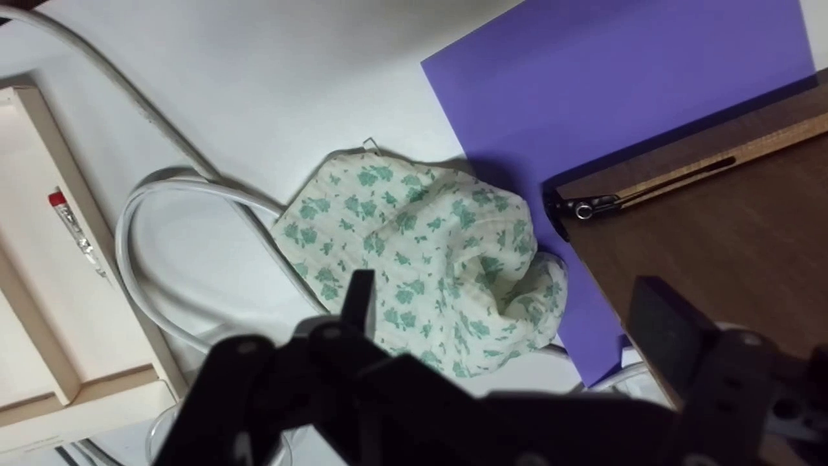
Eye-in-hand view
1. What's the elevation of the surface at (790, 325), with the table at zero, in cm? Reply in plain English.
Its height is 15.1 cm.
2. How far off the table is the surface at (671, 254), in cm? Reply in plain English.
It's 8.5 cm up.
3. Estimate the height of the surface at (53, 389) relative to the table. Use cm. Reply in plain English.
Its height is 3.0 cm.
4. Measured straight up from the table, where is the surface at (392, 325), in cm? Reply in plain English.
Its height is 3.6 cm.
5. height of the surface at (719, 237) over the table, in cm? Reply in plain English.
It's 8.5 cm up.
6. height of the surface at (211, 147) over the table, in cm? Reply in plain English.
Its height is 0.0 cm.
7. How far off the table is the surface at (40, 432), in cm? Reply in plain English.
It's 3.3 cm up.
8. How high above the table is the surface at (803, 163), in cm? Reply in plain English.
It's 5.3 cm up.
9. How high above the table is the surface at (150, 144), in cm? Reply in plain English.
It's 0.0 cm up.
